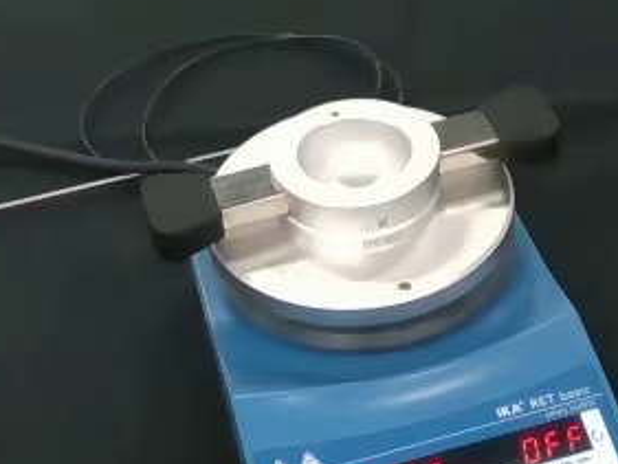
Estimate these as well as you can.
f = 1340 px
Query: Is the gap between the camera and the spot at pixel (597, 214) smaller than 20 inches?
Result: Nope
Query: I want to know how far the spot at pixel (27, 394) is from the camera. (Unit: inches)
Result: 26.2
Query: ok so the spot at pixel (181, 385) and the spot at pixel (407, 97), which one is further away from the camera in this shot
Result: spot at pixel (407, 97)
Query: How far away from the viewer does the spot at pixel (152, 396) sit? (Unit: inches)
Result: 25.9
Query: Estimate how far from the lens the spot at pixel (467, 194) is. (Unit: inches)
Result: 24.1
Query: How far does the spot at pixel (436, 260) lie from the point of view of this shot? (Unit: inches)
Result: 23.0
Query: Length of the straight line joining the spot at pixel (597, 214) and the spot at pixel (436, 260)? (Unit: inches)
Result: 7.0
